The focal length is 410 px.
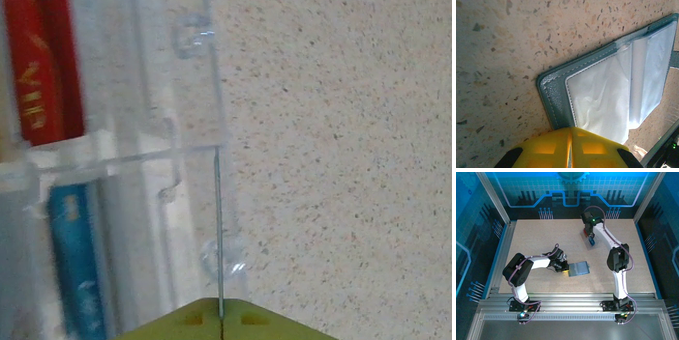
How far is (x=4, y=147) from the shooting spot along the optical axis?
0.668ft

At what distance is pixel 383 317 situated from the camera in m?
0.34

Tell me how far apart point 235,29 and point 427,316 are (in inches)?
11.89

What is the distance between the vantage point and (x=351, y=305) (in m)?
0.32

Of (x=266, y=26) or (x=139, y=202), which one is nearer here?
(x=139, y=202)

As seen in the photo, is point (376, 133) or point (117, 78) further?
point (376, 133)

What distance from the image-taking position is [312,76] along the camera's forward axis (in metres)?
0.31

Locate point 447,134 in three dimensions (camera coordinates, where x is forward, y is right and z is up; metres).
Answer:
(0.389, 0.211, 0.034)

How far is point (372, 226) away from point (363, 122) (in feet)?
0.28

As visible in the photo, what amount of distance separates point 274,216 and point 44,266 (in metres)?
0.15

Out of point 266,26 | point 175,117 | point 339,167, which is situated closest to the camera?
point 175,117

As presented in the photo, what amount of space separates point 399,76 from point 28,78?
1.003ft

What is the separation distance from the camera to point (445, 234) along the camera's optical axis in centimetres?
38.3

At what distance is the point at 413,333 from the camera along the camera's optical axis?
1.175ft

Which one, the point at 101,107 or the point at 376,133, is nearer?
the point at 101,107

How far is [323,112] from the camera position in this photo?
316 millimetres

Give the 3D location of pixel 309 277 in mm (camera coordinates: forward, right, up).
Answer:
(305, 63, -80)

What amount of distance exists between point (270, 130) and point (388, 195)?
0.13 metres

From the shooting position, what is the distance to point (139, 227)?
0.24 m

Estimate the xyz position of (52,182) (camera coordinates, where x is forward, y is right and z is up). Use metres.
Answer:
(0.194, -0.084, -0.006)

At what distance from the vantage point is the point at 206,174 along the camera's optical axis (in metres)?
0.27

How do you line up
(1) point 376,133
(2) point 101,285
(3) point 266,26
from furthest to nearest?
(1) point 376,133, (3) point 266,26, (2) point 101,285

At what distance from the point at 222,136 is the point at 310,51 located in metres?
0.10
